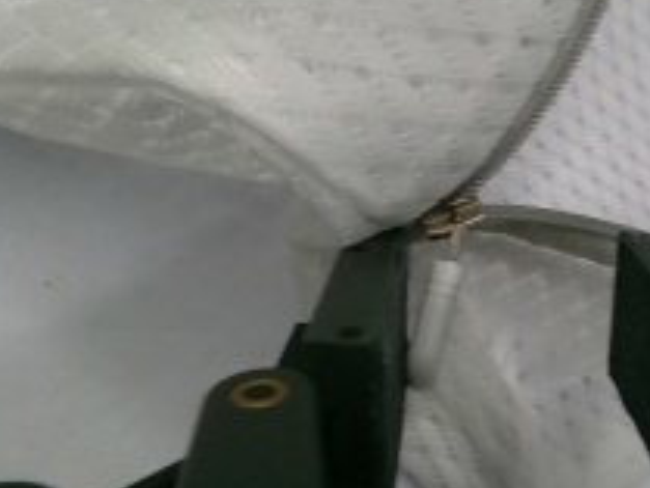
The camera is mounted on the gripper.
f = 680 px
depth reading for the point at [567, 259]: 0.119 metres
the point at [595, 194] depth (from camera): 0.143 metres
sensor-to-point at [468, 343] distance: 0.120 metres
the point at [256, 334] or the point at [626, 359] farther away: the point at [256, 334]
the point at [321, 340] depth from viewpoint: 0.072 metres
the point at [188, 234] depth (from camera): 0.120 metres
